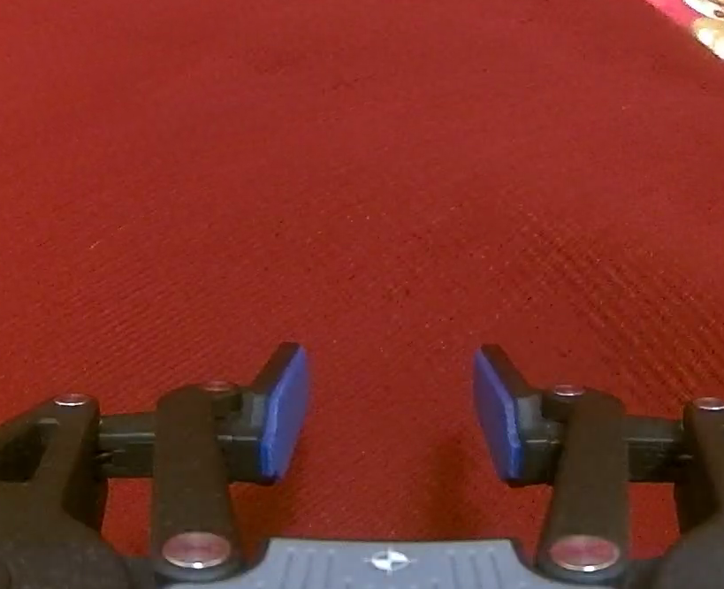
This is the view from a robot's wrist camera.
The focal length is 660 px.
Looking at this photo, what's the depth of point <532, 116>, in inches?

10.1 inches

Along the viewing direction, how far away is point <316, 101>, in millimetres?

251 millimetres

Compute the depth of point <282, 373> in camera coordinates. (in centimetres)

11.9 centimetres

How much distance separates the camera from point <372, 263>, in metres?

0.217 metres

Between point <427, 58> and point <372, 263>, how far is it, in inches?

4.2 inches

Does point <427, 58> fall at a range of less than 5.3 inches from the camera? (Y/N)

N

